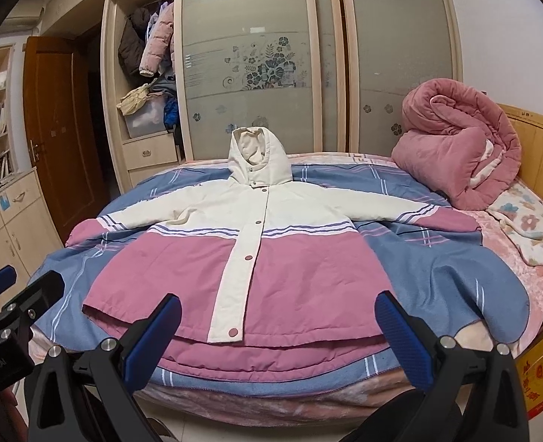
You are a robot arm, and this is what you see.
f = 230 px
> what is distance of the point at (x=213, y=50) to the camera
a) 224.7 cm
b) 102.4 cm
b) 102.4 cm
> What distance is the point at (x=218, y=365) from the camera at?
a) 13.2 cm
b) 27.5 cm
b) 27.5 cm
> Along the viewing direction, how far away is the point at (x=367, y=226)?
a) 52.2 cm
b) 26.0 cm
a) 52.2 cm
> Between the point at (x=218, y=365) and the point at (x=213, y=50), what's the distance?
a) 141.5 cm
b) 49.7 cm
c) 83.9 cm
a) 141.5 cm
> What's the range from the camera to the point at (x=458, y=185)?
a) 260.0 cm
b) 127.3 cm
c) 62.3 cm
d) 531.0 cm
c) 62.3 cm
